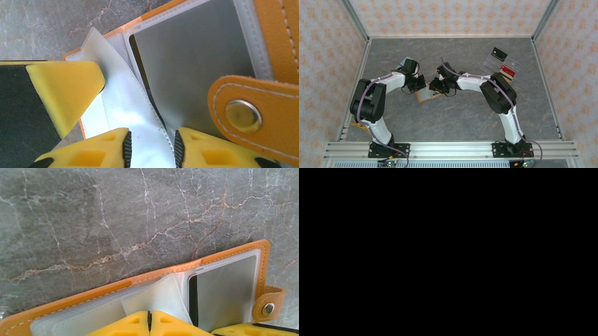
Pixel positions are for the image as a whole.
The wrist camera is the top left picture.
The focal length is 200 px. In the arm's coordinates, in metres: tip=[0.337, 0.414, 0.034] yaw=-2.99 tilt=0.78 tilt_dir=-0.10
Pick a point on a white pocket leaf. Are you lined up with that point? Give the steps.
White pocket leaf: at (125, 98)
Spot straight below the gripper: (162, 129)
Error right in the image ≈ -0.025 m
Error up in the image ≈ 0.010 m
Image right, in the arm's axes = (cos(yaw), sin(yaw)) = (cos(-2.99), sin(-2.99)) = (-0.989, -0.151)
Image up, in the arm's axes = (-sin(yaw), cos(yaw)) = (0.151, -0.989)
Move = error right × image right + error up × image up = -0.025 × (-0.989, -0.151) + 0.010 × (0.151, -0.989) = (0.026, -0.006) m
Target = tip + move = (0.337, 0.414) + (0.026, -0.006) = (0.363, 0.408) m
Length of the move = √(0.026² + (-0.006)²) = 0.027 m
Lined up (within 0.02 m)? 0.027 ≥ 0.02, so no
